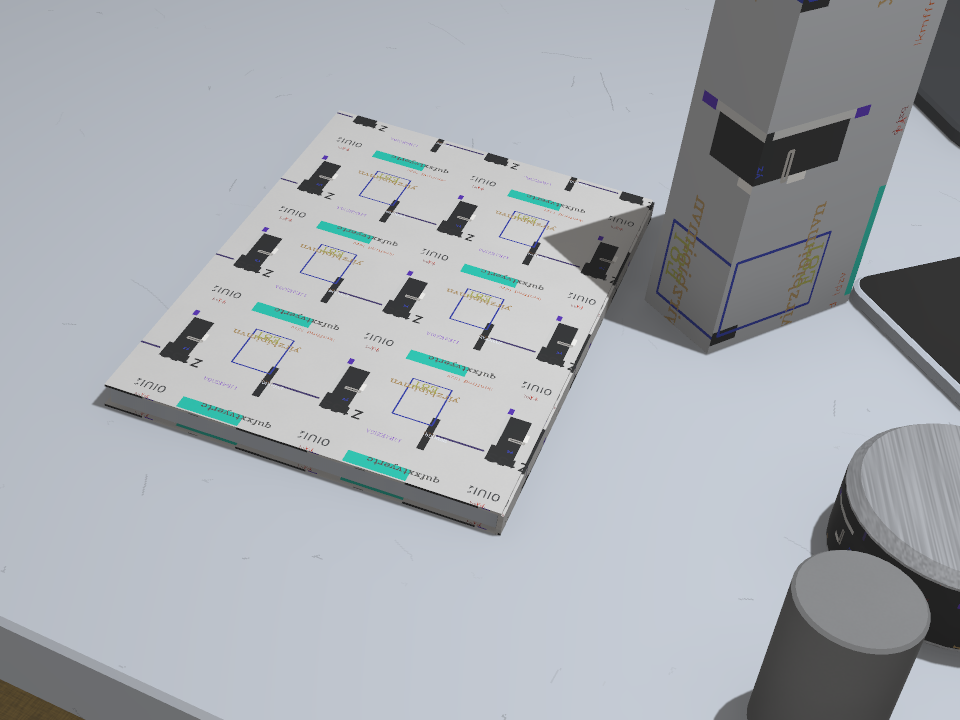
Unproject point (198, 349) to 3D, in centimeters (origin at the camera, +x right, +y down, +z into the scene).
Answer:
(-10.4, -0.4, 61.2)

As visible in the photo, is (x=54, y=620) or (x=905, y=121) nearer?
(x=54, y=620)

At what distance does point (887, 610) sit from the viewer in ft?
1.579

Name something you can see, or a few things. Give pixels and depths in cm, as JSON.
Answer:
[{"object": "cylinder", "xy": [841, 641], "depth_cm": 47.0}]

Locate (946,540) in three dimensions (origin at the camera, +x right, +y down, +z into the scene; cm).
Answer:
(15.3, 5.9, 54.5)

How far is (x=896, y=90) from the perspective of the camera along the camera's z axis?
63.5 cm

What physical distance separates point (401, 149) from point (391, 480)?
0.701ft

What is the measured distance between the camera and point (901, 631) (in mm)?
475

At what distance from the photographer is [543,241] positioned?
0.696 metres

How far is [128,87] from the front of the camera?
770 millimetres

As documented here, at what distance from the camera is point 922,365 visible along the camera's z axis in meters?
0.674

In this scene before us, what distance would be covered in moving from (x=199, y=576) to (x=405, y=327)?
5.69 inches

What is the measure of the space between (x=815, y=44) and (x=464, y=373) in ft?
0.572

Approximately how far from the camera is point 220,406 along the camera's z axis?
588 mm

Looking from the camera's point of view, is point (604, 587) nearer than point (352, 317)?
Yes

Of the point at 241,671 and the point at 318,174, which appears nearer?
the point at 241,671

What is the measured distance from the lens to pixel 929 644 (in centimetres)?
55.6

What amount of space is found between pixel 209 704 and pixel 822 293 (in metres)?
0.324
